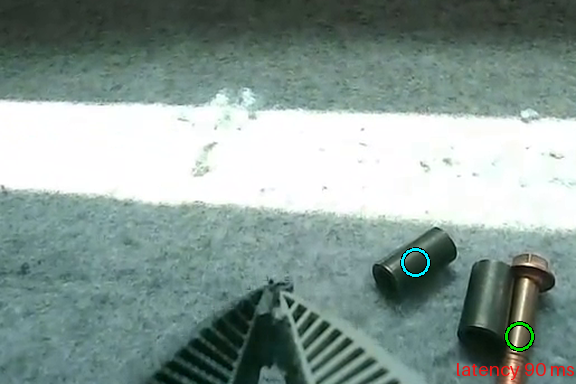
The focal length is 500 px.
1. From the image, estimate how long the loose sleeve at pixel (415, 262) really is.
4 cm
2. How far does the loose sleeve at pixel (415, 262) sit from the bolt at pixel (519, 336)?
5 cm
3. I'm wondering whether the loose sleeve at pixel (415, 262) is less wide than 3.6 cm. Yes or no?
yes
